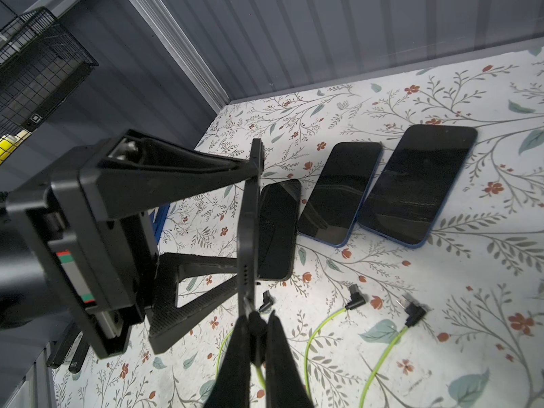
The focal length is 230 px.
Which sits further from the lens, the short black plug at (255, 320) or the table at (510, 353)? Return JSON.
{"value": "table"}
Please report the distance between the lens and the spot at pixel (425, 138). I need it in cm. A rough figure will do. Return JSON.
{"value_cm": 28}
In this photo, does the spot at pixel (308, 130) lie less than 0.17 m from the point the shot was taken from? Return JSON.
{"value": false}
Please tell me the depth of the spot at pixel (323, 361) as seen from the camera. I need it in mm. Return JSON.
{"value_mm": 226}
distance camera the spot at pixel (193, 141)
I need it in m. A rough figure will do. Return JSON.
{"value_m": 0.70}
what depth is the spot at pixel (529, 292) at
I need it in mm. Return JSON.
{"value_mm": 185}
